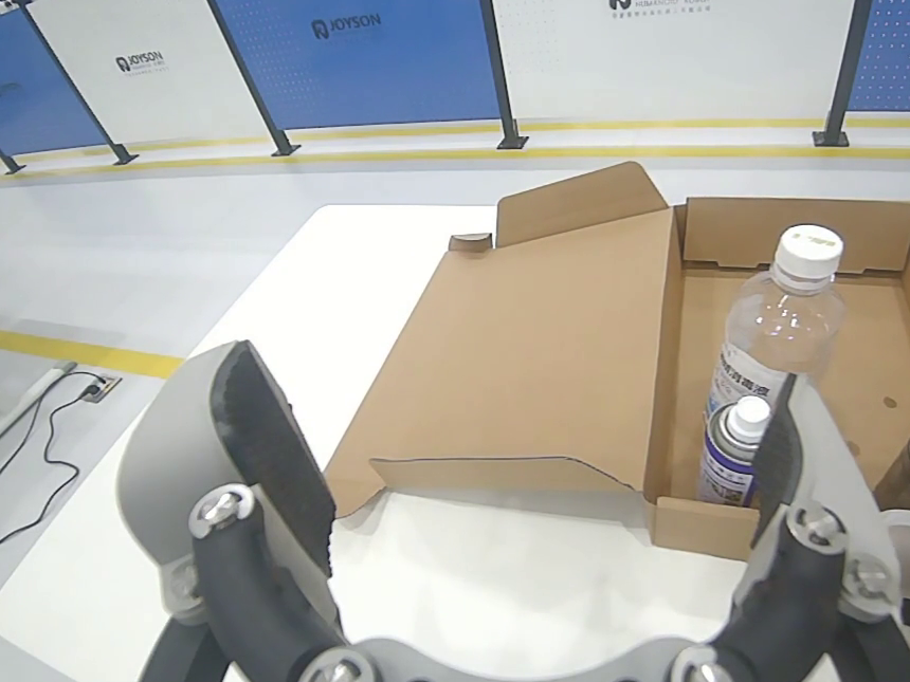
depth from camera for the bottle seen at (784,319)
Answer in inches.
11 inches
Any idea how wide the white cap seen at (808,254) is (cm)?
3 centimeters
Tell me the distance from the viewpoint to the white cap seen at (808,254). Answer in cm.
25 centimeters
